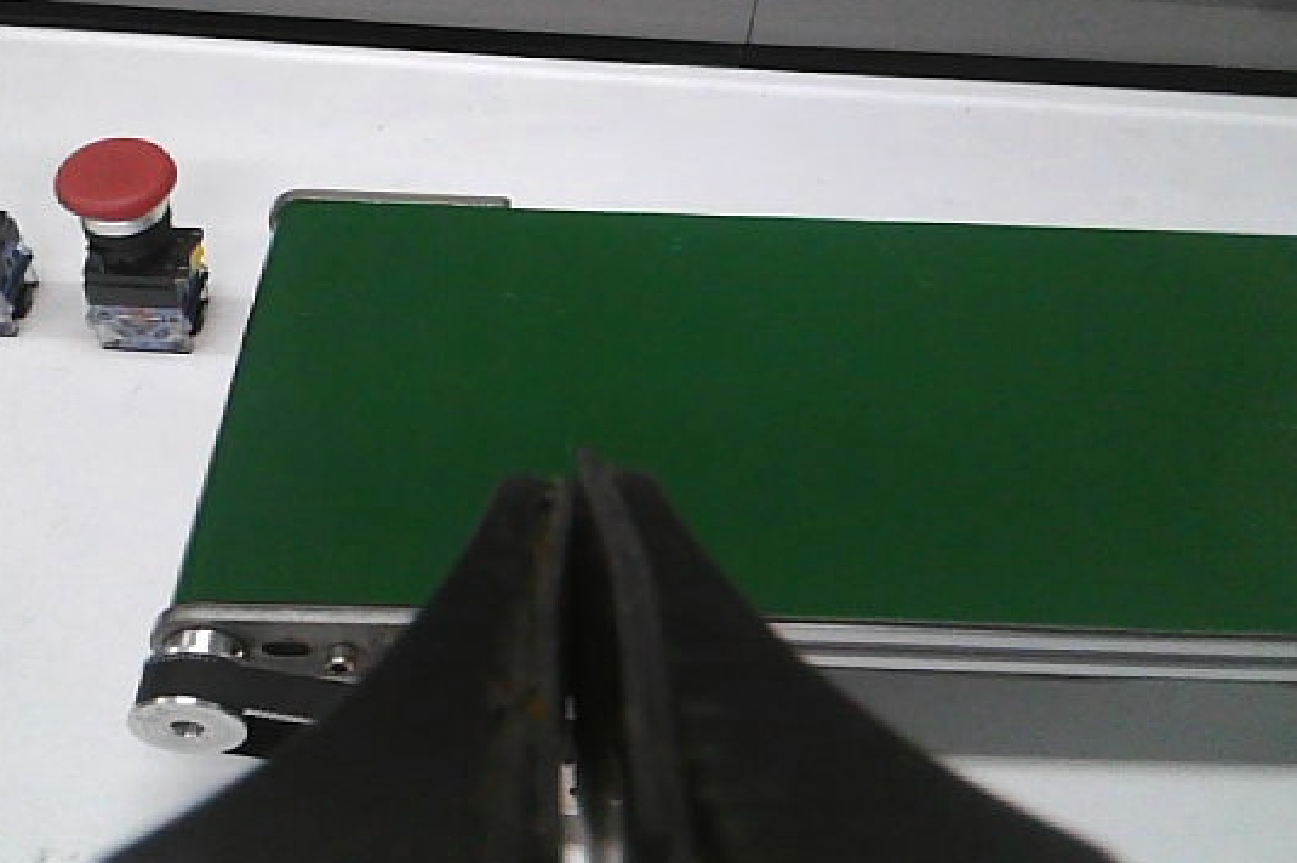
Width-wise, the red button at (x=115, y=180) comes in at 3.8 centimetres.
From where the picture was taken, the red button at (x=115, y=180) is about 39.7 centimetres away.
